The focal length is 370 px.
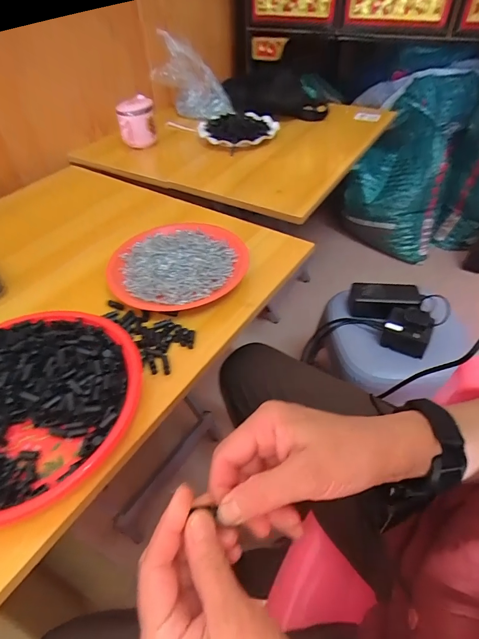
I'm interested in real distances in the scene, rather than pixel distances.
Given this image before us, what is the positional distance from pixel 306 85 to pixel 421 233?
631 mm

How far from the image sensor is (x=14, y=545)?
310 mm

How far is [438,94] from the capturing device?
1.129 meters

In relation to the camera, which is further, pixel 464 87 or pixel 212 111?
pixel 464 87

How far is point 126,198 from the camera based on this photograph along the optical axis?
729 mm

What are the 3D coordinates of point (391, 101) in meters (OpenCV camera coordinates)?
(0.476, -0.684, 1.151)

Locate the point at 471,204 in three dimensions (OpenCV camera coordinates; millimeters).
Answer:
(757, -375, 1196)

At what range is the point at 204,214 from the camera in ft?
2.223

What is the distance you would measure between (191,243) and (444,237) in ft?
3.898

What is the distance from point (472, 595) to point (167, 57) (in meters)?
1.131

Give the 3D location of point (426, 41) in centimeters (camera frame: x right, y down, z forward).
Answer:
(48.8, -72.7, 96.0)

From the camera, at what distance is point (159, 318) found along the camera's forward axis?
1.538 feet

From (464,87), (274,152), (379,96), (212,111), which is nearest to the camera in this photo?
(274,152)

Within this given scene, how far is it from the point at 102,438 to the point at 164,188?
1.815 feet

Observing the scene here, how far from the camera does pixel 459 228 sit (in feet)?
4.422

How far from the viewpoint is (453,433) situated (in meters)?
0.250

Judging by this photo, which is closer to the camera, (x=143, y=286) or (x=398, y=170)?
(x=143, y=286)

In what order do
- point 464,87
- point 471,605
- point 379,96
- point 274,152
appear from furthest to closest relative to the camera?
point 379,96 → point 464,87 → point 274,152 → point 471,605

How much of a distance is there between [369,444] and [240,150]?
75.8 cm

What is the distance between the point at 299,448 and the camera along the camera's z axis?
0.230 metres

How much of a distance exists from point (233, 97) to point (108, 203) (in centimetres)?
56.8

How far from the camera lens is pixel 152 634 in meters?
0.186

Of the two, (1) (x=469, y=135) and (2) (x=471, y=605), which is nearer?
(2) (x=471, y=605)
